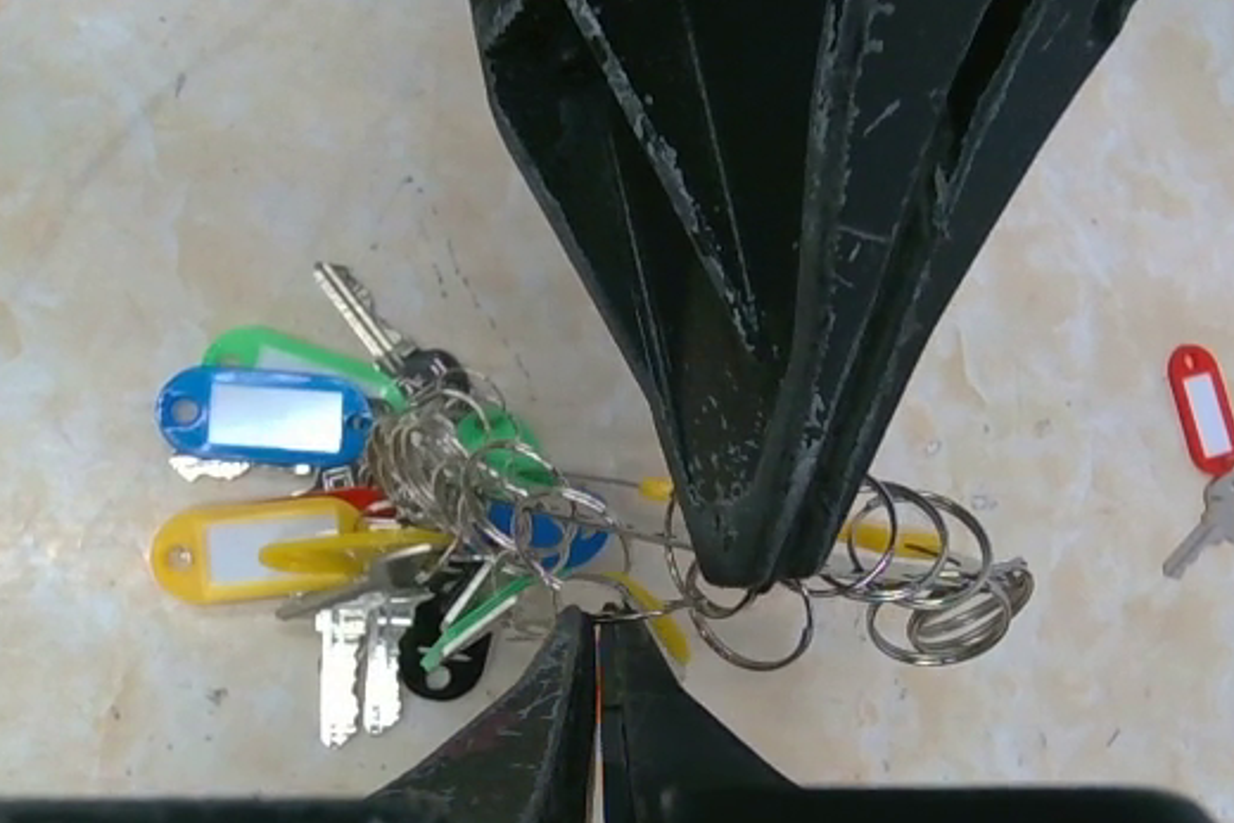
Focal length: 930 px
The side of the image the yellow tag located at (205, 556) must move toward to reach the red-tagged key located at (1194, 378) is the right.
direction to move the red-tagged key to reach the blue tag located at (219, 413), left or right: left
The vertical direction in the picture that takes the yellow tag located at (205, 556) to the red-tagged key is up.
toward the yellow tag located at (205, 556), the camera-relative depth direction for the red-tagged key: closer
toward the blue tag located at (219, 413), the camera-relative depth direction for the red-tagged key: closer
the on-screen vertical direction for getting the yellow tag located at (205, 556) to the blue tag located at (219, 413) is up
